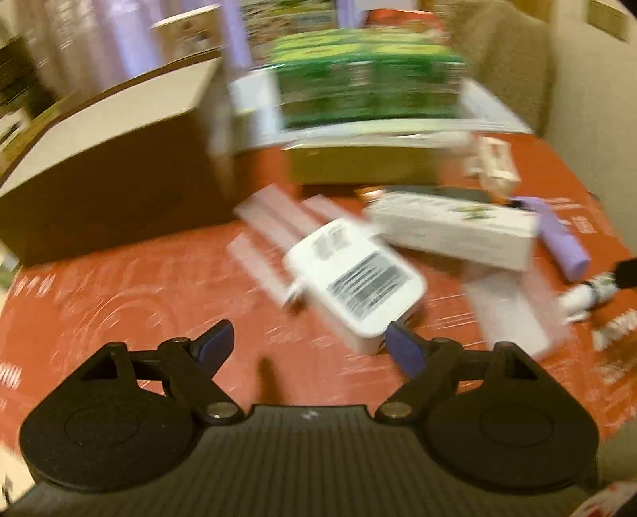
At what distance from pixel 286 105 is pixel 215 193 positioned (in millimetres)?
174

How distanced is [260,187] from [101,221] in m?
0.172

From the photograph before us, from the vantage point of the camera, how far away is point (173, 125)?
190 mm

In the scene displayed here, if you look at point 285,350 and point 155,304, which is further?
point 155,304

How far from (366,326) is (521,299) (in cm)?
13.4

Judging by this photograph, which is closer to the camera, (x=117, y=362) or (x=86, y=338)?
(x=117, y=362)

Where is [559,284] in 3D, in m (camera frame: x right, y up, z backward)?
(0.213, -0.028, -0.187)

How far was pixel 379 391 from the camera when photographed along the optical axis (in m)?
0.165

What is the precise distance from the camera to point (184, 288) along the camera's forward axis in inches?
9.14

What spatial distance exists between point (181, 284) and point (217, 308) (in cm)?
4.6

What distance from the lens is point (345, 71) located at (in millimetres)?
314

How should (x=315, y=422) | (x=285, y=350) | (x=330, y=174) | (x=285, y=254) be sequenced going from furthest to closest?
(x=330, y=174) → (x=285, y=254) → (x=285, y=350) → (x=315, y=422)

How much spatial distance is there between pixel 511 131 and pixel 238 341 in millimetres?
453

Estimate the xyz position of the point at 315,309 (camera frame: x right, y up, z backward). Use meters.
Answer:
(0.003, -0.040, -0.208)

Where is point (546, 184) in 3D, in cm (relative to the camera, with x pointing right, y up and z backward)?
(28.3, 8.2, -26.8)

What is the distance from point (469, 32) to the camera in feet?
1.705

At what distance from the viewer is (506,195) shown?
0.833ft

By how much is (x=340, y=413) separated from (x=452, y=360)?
0.044 metres

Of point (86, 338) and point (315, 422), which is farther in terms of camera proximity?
point (86, 338)

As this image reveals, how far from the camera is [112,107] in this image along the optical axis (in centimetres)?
35.3

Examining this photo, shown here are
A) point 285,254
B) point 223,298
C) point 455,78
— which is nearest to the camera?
point 223,298

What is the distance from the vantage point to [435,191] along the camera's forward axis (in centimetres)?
24.8

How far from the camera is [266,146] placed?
36.1cm
